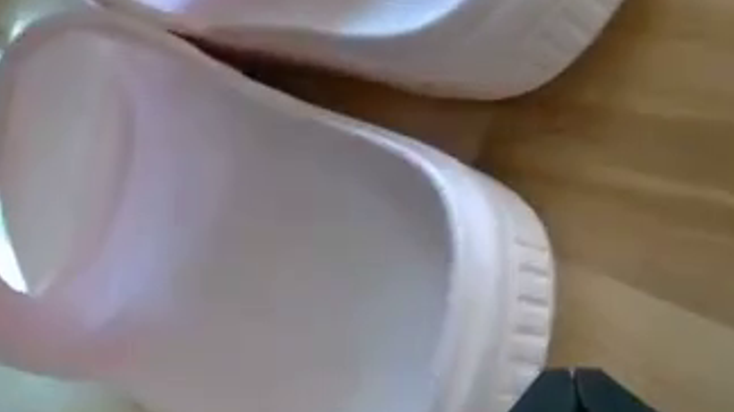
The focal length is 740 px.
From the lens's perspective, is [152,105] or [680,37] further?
[152,105]

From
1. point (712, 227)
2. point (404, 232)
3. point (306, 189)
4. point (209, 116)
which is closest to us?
point (712, 227)

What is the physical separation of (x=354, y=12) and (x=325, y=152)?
0.115ft

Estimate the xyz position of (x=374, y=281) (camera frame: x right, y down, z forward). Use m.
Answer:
(0.002, 0.017, 0.161)

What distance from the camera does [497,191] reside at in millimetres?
139

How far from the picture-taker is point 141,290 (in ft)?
0.702

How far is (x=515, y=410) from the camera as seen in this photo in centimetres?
8.4

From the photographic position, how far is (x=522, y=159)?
0.152m

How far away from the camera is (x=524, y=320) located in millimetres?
127

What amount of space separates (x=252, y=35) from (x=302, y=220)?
4.8 centimetres

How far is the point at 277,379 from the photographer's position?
0.570ft

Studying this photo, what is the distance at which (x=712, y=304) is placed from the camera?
0.112m

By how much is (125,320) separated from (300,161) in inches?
2.85

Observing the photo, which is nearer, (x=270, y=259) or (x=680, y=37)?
(x=680, y=37)

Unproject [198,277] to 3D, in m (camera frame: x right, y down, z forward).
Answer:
(-0.043, 0.019, 0.202)

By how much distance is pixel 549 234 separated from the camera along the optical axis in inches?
5.57

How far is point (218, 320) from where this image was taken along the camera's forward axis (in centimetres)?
19.3

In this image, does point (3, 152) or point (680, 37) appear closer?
point (680, 37)

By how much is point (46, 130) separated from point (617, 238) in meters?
0.177

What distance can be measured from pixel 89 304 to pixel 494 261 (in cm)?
13.9

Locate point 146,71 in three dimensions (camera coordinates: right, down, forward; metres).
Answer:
(-0.059, -0.037, 0.222)

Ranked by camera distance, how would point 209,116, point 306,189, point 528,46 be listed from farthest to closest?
point 209,116, point 306,189, point 528,46

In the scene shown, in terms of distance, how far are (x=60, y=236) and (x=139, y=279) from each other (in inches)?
1.25
